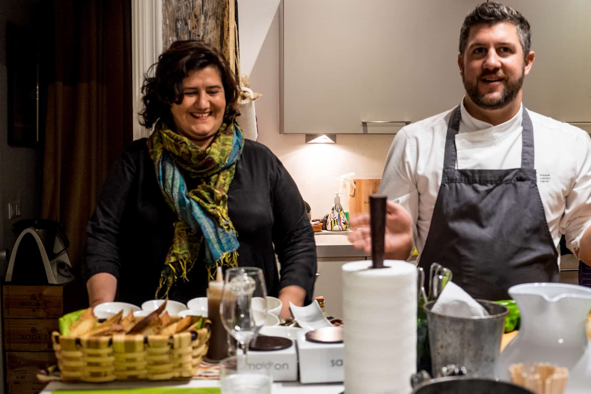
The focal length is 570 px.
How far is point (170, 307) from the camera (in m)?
1.212
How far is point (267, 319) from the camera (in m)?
1.156
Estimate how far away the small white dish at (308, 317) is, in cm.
120.3
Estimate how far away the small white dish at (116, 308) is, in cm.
119.2
